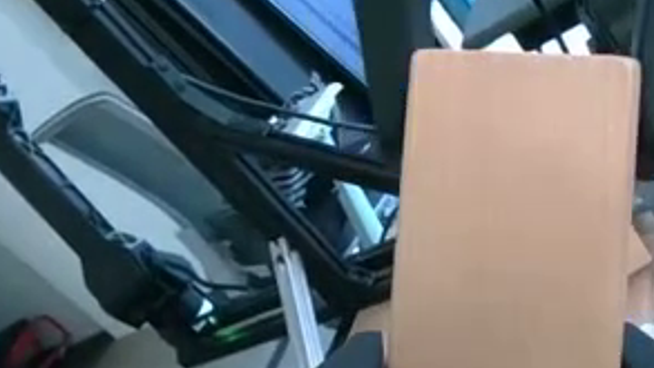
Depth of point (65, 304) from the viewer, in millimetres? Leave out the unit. 3943
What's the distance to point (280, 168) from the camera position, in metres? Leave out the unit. 0.686
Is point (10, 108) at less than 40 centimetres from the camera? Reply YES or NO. NO
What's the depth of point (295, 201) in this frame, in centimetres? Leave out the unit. 68.7
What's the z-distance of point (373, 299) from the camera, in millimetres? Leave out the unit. 702
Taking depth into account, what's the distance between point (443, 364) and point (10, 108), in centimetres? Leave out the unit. 81.4
